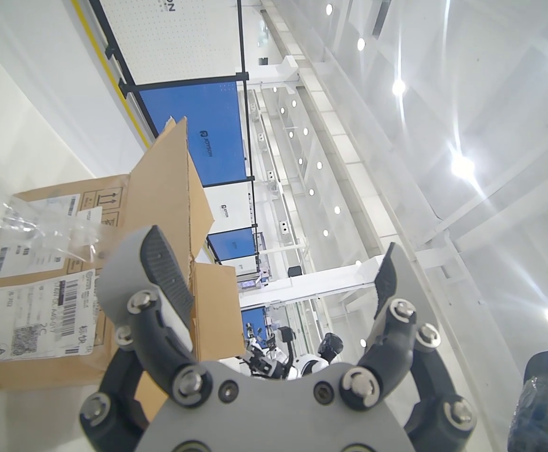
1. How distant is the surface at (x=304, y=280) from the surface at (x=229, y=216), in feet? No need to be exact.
Approx. 9 ft.
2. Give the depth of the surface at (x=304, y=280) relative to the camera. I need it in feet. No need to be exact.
Approx. 19 ft.
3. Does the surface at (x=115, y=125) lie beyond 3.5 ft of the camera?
Yes.
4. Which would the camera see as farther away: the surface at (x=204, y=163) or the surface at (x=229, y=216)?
The surface at (x=229, y=216).
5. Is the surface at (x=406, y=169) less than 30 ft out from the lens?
Yes.
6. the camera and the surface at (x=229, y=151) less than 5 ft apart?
No.
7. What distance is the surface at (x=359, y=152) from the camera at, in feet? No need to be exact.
Approx. 18 ft.
